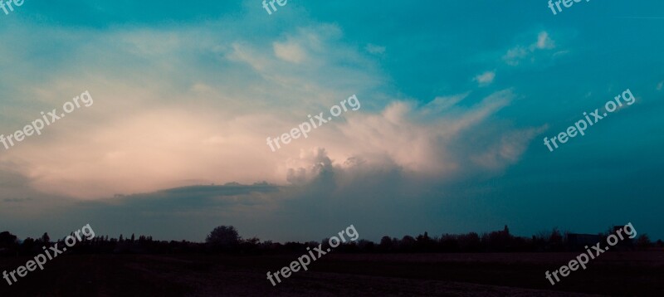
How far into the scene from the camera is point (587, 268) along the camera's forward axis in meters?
48.8

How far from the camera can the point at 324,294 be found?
3134 centimetres

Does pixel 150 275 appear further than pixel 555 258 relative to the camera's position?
No

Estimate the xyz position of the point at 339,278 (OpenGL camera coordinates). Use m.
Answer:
(0.62, -11.36, -44.97)

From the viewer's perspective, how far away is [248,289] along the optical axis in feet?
117

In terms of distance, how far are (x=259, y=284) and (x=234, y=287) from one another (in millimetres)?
2767

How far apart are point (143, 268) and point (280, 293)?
35.5 meters

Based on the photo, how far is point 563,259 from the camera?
63.1m

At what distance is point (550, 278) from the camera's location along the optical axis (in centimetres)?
4016

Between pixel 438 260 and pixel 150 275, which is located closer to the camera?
pixel 150 275

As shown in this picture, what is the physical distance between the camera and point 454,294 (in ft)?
103

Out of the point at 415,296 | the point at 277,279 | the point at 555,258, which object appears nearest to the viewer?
the point at 415,296

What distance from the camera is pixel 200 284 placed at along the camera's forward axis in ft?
125

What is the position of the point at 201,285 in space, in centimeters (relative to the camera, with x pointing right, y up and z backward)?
(-952, -1001, -3747)

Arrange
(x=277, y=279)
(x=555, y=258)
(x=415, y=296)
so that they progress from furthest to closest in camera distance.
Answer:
(x=555, y=258) → (x=277, y=279) → (x=415, y=296)

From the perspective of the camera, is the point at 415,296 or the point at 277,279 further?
the point at 277,279

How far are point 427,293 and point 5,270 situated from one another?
47312 millimetres

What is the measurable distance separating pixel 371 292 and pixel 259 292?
7.24 m

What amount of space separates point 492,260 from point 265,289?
42438 millimetres

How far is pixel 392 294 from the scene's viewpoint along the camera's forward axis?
31469mm

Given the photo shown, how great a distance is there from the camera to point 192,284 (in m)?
38.9

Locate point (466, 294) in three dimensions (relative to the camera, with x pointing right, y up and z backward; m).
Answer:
(8.10, -8.80, -30.91)

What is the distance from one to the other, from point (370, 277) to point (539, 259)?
97.4ft
